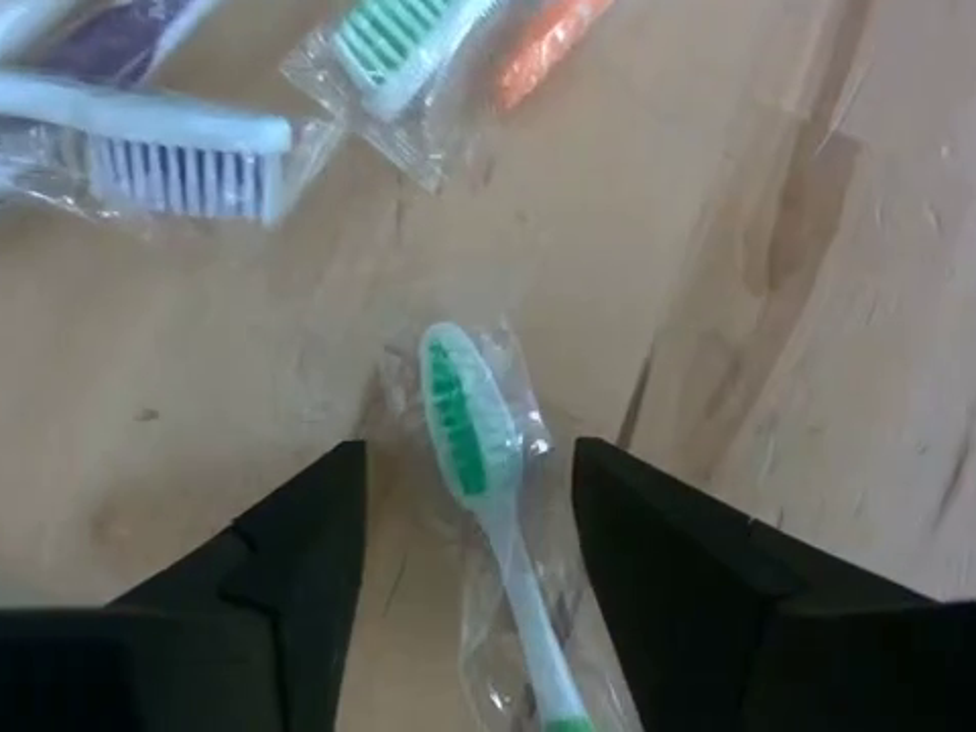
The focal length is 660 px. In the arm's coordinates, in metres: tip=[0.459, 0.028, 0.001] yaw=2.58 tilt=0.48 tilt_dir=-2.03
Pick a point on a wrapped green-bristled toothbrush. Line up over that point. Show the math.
Wrapped green-bristled toothbrush: pixel (464, 419)
Spot straight below the gripper: (483, 475)
Error right in the image ≈ -0.003 m
Error up in the image ≈ 0.009 m
Image right, in the arm's axes = (cos(yaw), sin(yaw)) = (cos(2.58), sin(2.58)) = (-0.846, 0.533)
Image up, in the arm's axes = (-sin(yaw), cos(yaw)) = (-0.533, -0.846)
Move = error right × image right + error up × image up = -0.003 × (-0.846, 0.533) + 0.009 × (-0.533, -0.846) = (-0.002, -0.009) m
Target = tip + move = (0.459, 0.028) + (-0.002, -0.009) = (0.457, 0.019) m
Length of the move = √((-0.002)² + (-0.009)²) = 0.009 m
Lined up to begin with (within 0.02 m)? 0.009 < 0.02, so yes
